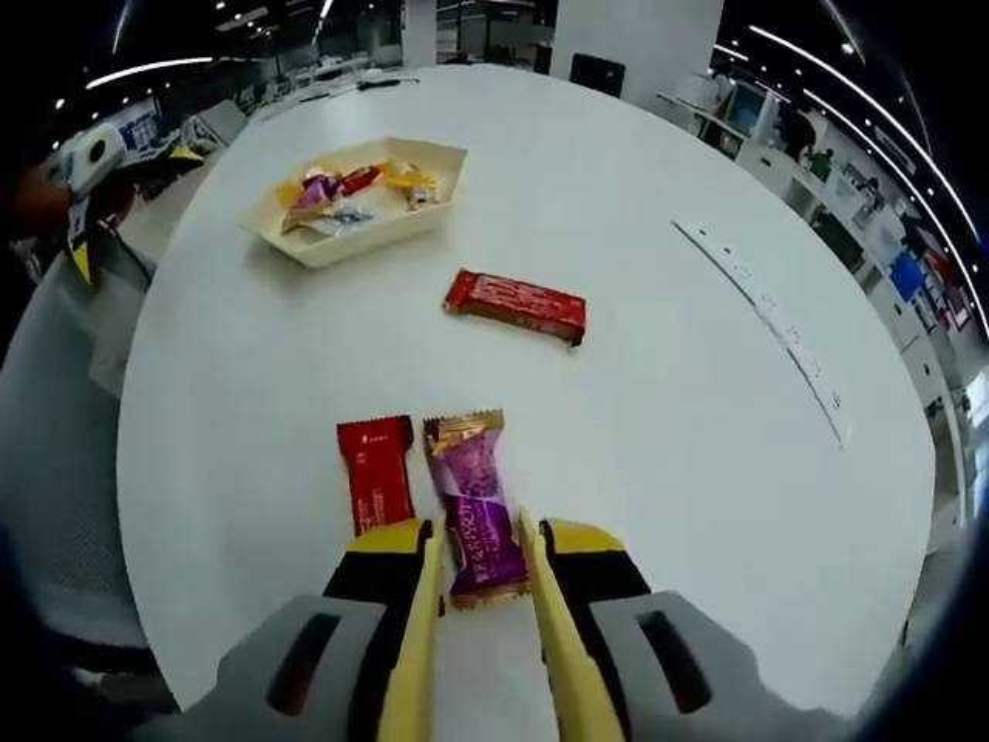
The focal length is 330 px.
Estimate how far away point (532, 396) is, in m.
0.17
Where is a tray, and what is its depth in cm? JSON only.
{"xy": [414, 198], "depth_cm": 24.0}
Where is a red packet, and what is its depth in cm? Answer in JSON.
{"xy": [376, 472], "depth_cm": 13.7}
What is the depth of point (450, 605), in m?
0.12
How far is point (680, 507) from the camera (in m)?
0.14
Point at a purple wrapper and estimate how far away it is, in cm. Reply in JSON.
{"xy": [475, 521], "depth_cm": 12.4}
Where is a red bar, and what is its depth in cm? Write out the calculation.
Location: (516, 303)
Edge pixels: (449, 287), (585, 324)
Size in the image = sqrt((585 - 449)^2 + (324 - 287)^2) = 141 px
Real size: about 8.6 cm
Depth = focal length * real size / size in the image = 330 * 8.6 / 141 = 20.1 cm
